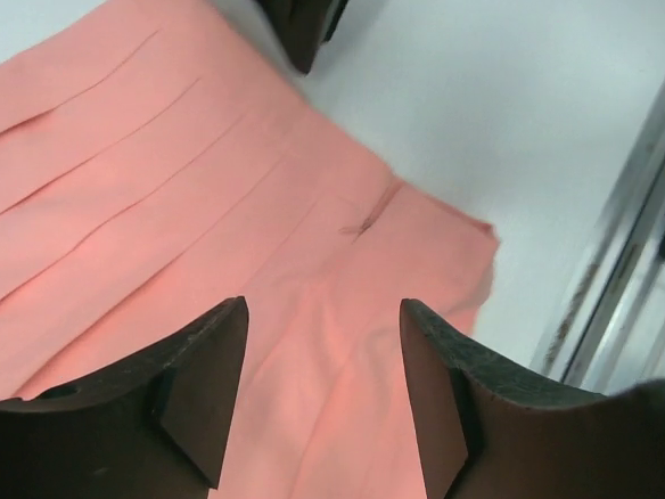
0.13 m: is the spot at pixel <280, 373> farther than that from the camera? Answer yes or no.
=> yes
